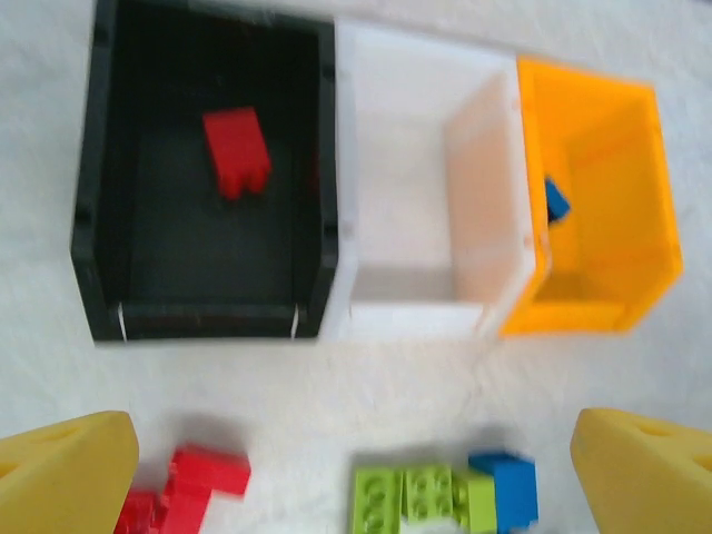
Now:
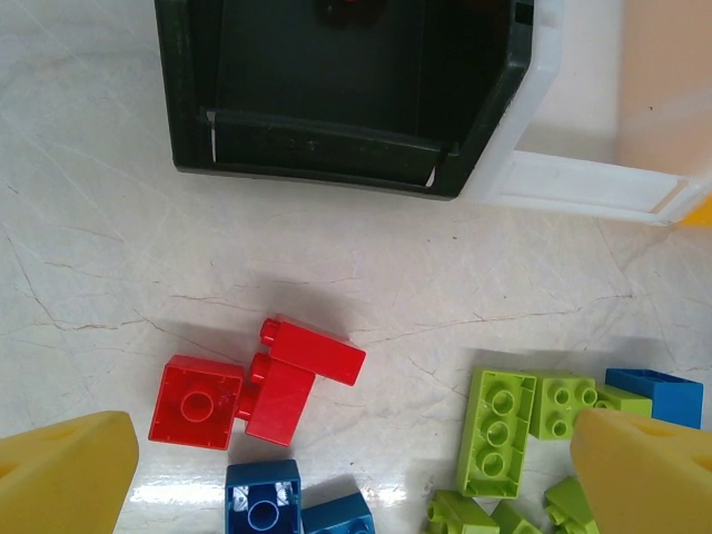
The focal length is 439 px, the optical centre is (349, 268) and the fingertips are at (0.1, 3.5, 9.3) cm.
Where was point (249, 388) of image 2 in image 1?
[160, 507]
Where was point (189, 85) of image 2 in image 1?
[99, 295]
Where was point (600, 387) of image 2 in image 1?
[459, 470]
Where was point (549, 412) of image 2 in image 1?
[413, 498]
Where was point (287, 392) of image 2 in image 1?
[189, 508]
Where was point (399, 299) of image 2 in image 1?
[288, 418]
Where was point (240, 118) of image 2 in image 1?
[141, 307]
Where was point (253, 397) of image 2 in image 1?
[163, 515]
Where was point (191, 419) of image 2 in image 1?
out of view
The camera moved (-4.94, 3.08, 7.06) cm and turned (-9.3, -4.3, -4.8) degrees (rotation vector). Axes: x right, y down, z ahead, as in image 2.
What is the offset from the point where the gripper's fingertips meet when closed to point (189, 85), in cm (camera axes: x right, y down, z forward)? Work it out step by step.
Match in image 1: (99, 295)
Lens distortion: small
Without the rotation = (99, 295) rotated by (9.3, 4.3, 4.8) degrees = (141, 205)
Parallax in y = 205 − 85 = 120 px
Pixels from centre = 205 − 268 = -63 px
Depth = (focal length × move down − pixels from centre × move ahead) / parallax = (439 × 3.08 − (-63) × 7.06) / 120 = (1352.12 − (-444.78)) / 120 = 1796.9 / 120 = 15.0 cm
Right of the camera = (x − centre x) × depth / focal length = (189 − 349) × 15.0 / 439 = -5.5 cm
Down from the camera = (y − centre y) × depth / focal length = (85 − 268) × 15.0 / 439 = -6.3 cm
Offset = (right, down, depth) − fingertips = (-5.5, -6.3, 15.0) − (0.1, 3.5, 9.3) = (-5.6, -9.8, 5.7) cm
Between the fingers? no
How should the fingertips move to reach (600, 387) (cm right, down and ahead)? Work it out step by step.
Match in image 1: (459, 470)
Lens distortion: small
Without the rotation = (459, 470) rotated by (9.3, 4.3, 4.8) degrees = (473, 401)
Parallax in x = 473 − 600 = -127 px
Pixels from centre = 473 − 349 = 124 px
Depth = (focal length × move right − pixels from centre × move ahead) / parallax = (439 × (-4.94) − 124 × 7.06) / (-127) = (-2168.66 − 875.44) / (-127) = -3044.1 / (-127) = 24.0 cm
Right of the camera ≈ 13.9 cm
Down from the camera ≈ 6.6 cm
Offset = (right, down, depth) − fingertips = (13.9, 6.6, 24.0) − (0.1, 3.5, 9.3) = (13.8, 3.1, 14.7) cm
Between the fingers? no
